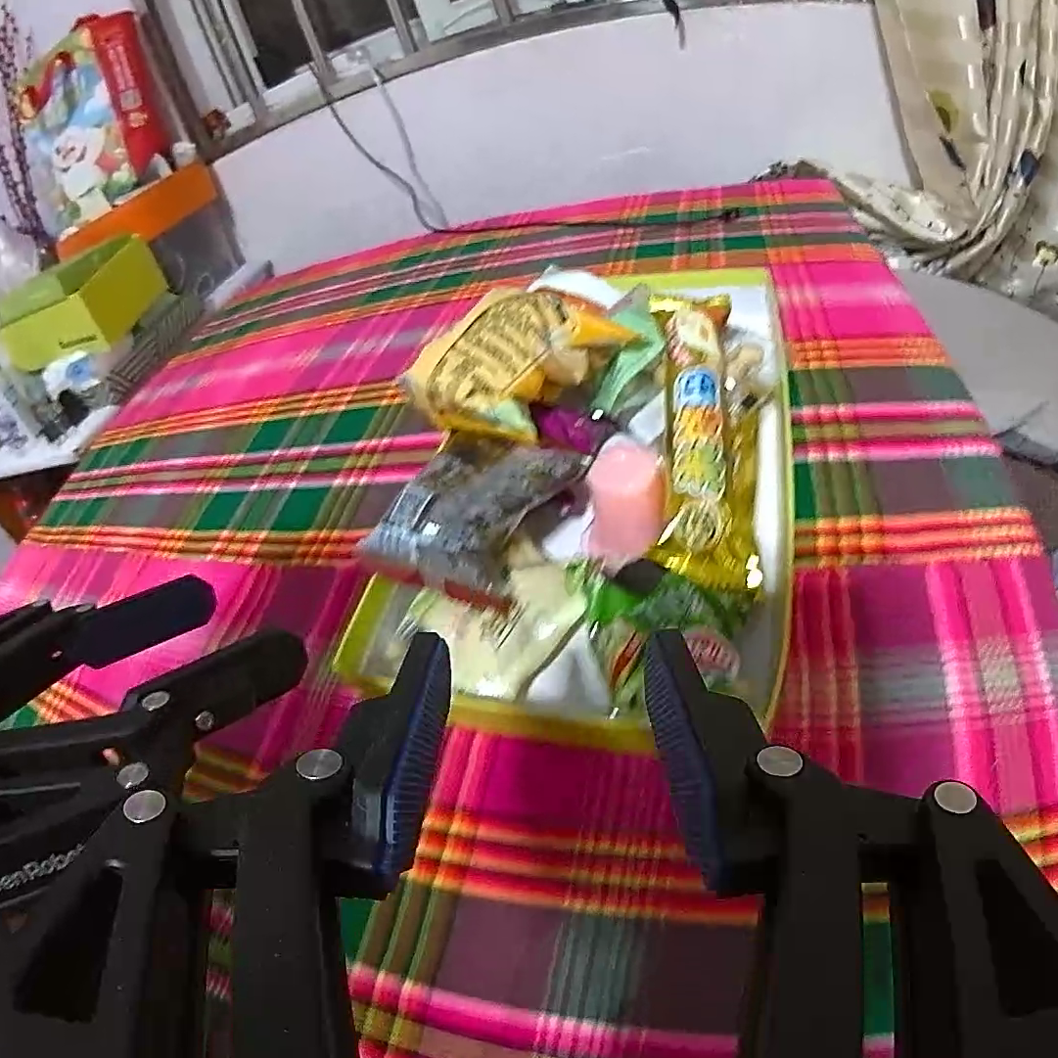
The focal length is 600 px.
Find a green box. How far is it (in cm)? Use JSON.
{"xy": [84, 304], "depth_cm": 55.1}
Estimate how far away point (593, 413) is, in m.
0.271
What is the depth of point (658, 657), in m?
0.108
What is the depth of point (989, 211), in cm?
51.3
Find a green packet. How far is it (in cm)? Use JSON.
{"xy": [644, 601], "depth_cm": 17.8}
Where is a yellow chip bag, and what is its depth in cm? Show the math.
Pixel: (525, 345)
Opposite edges: (447, 428), (575, 297)
Apparent size = sqrt((575 - 447)^2 + (428 - 297)^2) = 183 px
Physical size: about 8.0 cm
Distance = focal length * physical size / apparent size = 600 * 8.0 / 183 = 26.2 cm
